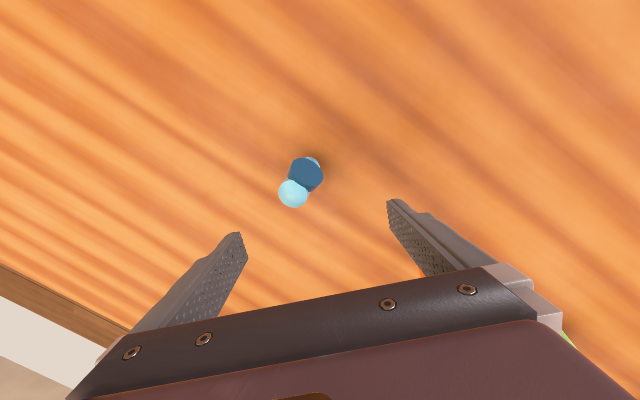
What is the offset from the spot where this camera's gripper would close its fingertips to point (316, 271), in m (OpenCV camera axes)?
(-0.001, 0.062, 0.103)

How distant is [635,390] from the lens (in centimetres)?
29.3

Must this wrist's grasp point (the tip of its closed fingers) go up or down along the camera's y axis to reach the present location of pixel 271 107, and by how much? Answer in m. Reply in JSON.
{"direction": "up", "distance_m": 0.104}

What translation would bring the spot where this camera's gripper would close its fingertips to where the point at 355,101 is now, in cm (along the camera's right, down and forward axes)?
(3.3, -10.4, 1.6)

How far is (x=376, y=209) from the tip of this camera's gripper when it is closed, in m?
0.082

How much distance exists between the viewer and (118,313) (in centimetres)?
39.1

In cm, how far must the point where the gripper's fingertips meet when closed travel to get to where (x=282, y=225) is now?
9.0

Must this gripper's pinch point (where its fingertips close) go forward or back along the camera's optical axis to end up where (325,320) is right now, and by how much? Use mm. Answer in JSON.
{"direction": "back", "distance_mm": 121}

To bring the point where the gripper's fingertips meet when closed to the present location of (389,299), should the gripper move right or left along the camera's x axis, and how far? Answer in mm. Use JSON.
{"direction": "right", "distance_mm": 22}

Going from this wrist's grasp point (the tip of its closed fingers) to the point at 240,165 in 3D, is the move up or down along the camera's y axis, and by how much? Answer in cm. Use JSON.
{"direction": "up", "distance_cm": 5.7}

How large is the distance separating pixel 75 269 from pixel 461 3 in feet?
1.795

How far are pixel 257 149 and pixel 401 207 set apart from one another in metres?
0.145

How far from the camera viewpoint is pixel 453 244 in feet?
0.338

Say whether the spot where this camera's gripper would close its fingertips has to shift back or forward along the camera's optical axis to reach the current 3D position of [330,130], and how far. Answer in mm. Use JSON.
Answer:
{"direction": "forward", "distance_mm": 29}

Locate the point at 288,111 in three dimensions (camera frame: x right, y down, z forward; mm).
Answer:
(-27, -77, 212)

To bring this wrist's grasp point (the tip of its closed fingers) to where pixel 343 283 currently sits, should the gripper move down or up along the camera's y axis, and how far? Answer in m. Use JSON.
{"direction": "down", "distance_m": 0.076}

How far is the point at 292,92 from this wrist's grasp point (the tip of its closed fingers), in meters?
0.117

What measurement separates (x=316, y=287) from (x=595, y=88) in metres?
0.301

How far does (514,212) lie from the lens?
22.0 cm

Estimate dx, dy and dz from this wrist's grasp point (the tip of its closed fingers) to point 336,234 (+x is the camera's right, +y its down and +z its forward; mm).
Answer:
(21, 14, 76)
